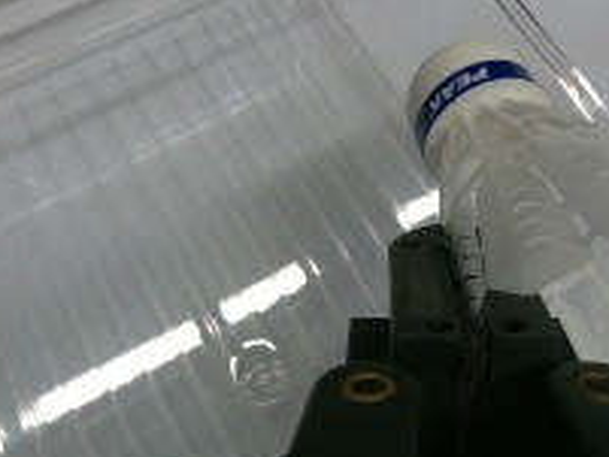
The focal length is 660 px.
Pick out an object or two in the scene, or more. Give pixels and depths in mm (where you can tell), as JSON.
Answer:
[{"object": "clear plastic tray", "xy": [77, 243]}, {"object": "white shuttlecock", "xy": [592, 210], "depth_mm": 85}]

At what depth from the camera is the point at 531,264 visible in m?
0.086

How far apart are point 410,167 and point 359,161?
16mm

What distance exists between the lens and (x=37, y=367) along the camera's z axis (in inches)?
7.24

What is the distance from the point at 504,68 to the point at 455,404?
0.181 feet

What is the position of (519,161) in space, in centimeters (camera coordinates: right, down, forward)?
(3.1, -0.9, 9.1)

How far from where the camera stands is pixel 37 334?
0.615ft

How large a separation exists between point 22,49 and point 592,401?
212 millimetres

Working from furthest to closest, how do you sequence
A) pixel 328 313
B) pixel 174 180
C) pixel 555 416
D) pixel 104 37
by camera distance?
1. pixel 104 37
2. pixel 174 180
3. pixel 328 313
4. pixel 555 416

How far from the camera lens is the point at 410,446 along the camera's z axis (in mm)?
63

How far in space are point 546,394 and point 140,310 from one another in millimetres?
137

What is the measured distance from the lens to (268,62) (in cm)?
21.6

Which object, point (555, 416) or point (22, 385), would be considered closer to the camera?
point (555, 416)

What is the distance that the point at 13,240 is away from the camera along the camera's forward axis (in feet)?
0.653

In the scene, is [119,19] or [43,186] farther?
[119,19]

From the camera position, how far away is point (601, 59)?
207mm

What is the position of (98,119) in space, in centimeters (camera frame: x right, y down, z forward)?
(-6.2, -3.3, 21.2)

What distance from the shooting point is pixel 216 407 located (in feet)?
0.574
